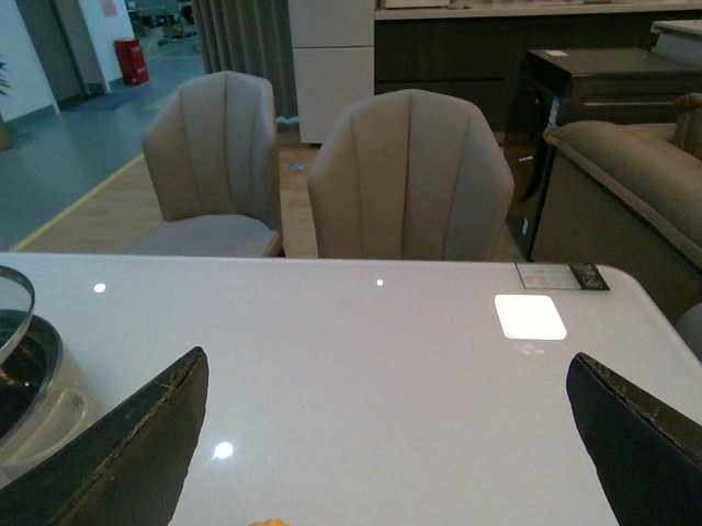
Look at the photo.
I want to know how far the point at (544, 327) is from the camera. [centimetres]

66.5

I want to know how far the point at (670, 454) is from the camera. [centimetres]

7.2

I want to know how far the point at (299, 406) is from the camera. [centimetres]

54.4

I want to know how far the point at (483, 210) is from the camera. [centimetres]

93.4

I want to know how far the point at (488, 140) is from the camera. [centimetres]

94.9

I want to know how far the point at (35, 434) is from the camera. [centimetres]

36.1

